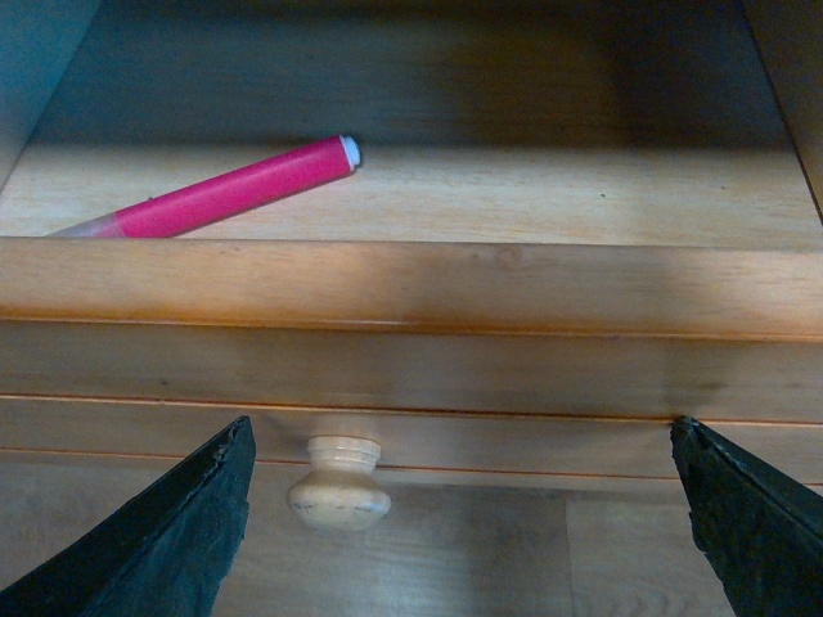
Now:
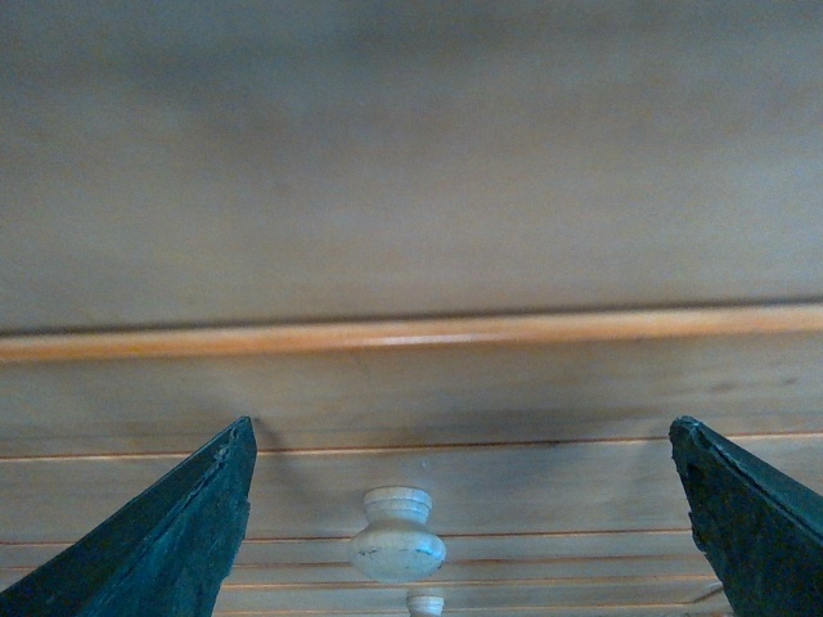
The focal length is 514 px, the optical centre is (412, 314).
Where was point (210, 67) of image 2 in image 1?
out of view
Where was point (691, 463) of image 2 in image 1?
on the gripper
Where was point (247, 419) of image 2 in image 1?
on the gripper
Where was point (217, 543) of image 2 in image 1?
on the gripper
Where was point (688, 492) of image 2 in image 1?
on the gripper
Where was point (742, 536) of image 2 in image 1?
on the gripper
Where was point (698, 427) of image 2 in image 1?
on the gripper
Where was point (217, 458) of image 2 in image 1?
on the gripper
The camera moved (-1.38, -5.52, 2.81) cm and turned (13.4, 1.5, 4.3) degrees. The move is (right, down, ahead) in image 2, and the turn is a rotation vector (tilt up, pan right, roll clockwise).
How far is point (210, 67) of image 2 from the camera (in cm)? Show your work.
Match in image 1: out of view, so can't triangulate
Depth: about 5.4 cm
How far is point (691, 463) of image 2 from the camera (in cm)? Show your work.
Match in image 1: it moves with the camera, so can't triangulate
Depth: about 8.8 cm
